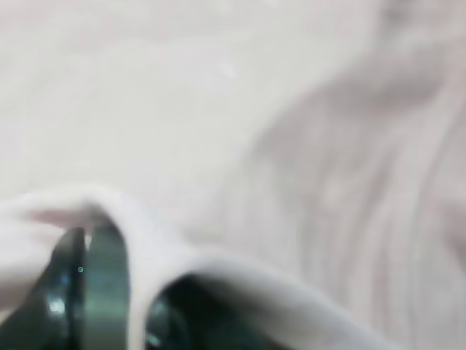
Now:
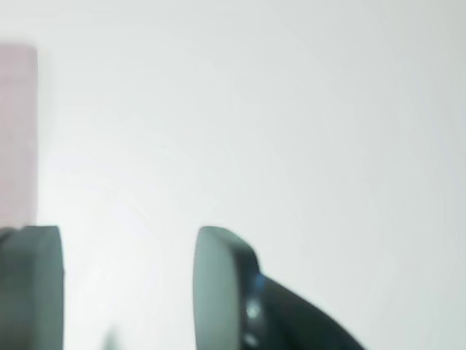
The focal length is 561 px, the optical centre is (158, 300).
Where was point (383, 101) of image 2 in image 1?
out of view
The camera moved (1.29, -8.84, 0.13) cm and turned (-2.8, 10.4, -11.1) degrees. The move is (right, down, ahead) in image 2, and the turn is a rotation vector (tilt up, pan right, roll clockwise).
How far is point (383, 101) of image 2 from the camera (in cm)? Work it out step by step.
Same point in image 1: out of view, so can't triangulate
Estimated depth ≈ 23.5 cm
